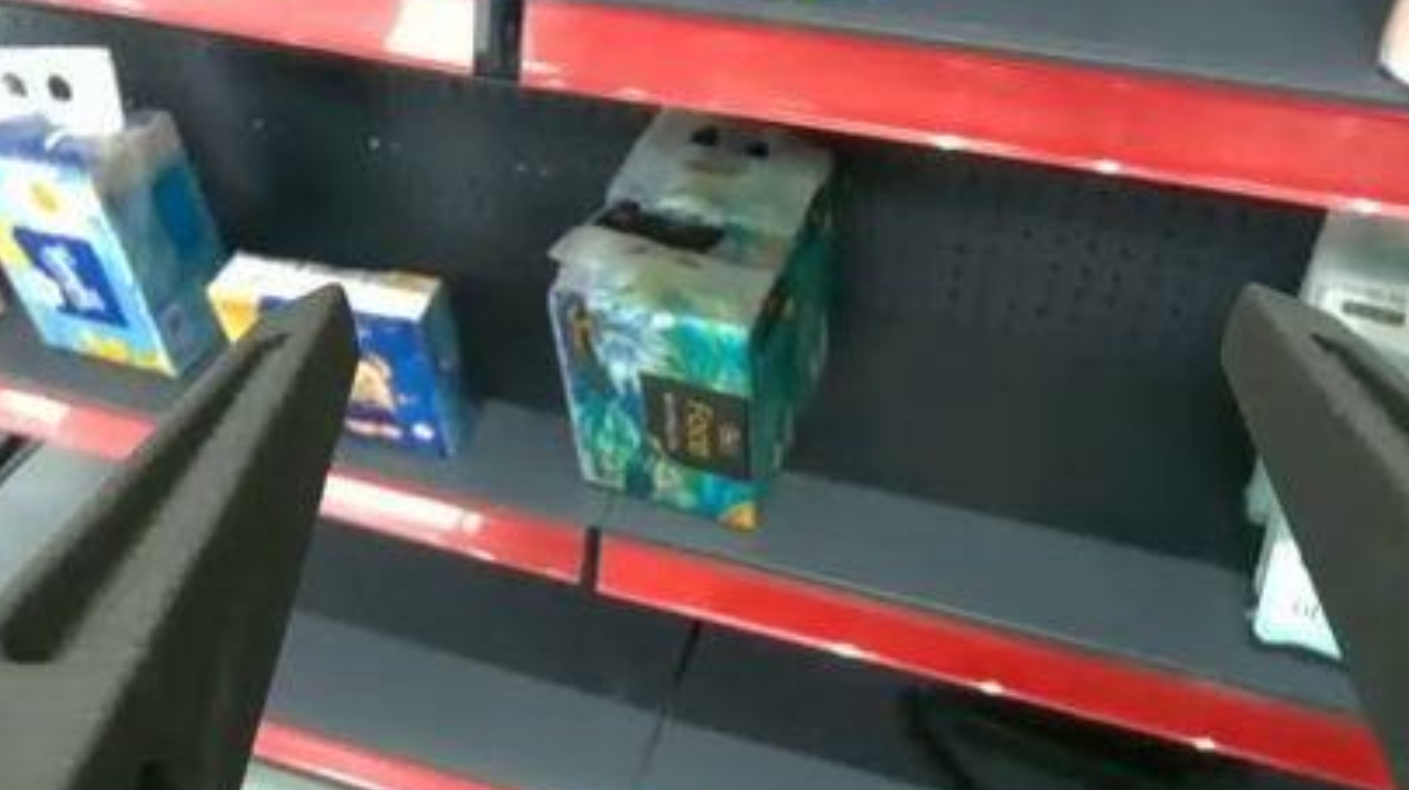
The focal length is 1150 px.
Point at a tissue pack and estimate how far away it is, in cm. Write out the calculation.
Location: (92, 214)
Edges: (53, 128), (150, 366)
Size in pixels = sqrt((150 - 53)^2 + (366 - 128)^2) = 257 px
Actual size ≈ 17.5 cm
Distance from the camera = focal length * actual size / size in pixels = 1150 * 17.5 / 257 = 78.3 cm
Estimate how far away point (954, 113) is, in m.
0.473
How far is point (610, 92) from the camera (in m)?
0.507
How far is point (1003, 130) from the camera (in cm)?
47.0
